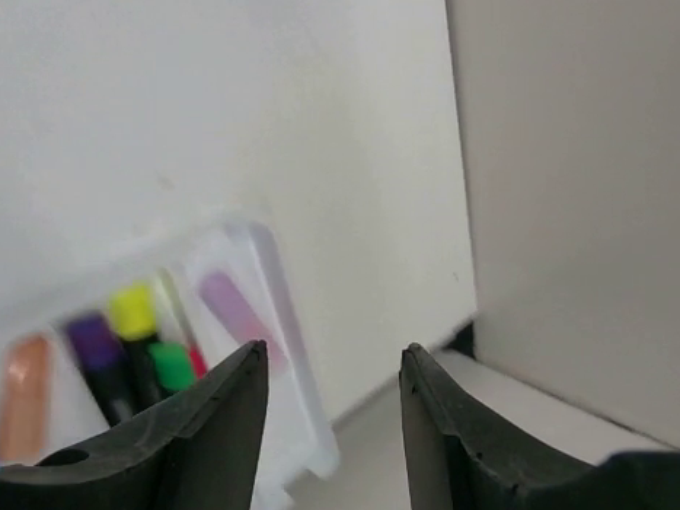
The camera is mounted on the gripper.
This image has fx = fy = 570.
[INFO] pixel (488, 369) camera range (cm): 67.5
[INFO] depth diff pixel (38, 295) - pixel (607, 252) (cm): -12.4
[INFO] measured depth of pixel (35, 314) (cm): 35.7
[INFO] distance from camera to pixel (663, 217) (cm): 43.3
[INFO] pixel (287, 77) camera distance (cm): 43.6
